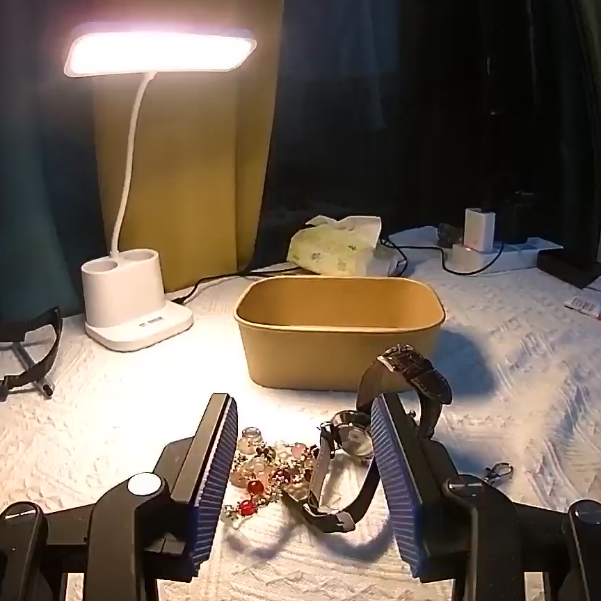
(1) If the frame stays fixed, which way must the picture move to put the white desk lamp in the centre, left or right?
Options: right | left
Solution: right
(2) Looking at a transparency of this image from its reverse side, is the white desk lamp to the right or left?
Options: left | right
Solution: right
